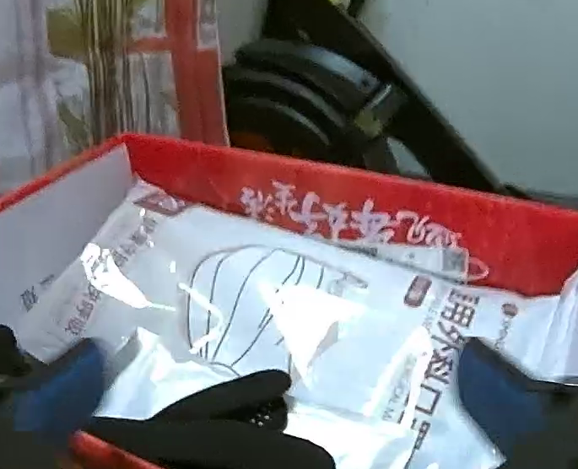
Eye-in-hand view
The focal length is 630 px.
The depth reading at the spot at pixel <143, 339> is 290 millimeters.
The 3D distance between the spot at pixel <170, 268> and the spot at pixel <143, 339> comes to 44 millimeters.
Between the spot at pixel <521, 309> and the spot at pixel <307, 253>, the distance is 112 millimeters.
